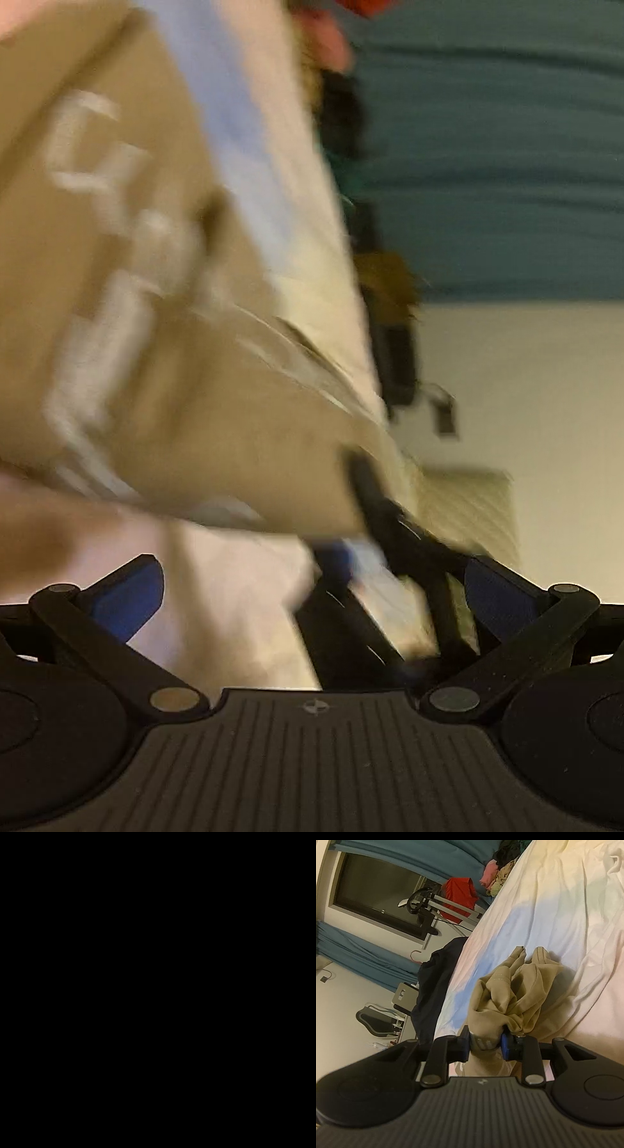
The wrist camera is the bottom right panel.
which one is more distant the red cloth @ x=460, y=896 or the dark navy garment @ x=435, y=982
Answer in a sentence.
The red cloth is farther.
How far from the camera would you say the spot at x=378, y=919 is? Tell me briefly.
Roughly 1.718 m from the viewpoint.
Compute the depth of the spot at x=507, y=866 in camera coordinates. Answer in a sentence.
It's roughly 0.957 m from the lens.
I need to know if the spot at x=563, y=857 is closer than 0.1 m to the camera. Write 1 for yes and 0 for no.
0
Of the spot at x=519, y=936 and the spot at x=432, y=932, which one is farther from the camera? Answer in a sentence.
The more distant is the spot at x=432, y=932.
Can you tell how far the spot at x=590, y=1000 is from the camera? Answer in a sentence.
It's 0.149 m away.
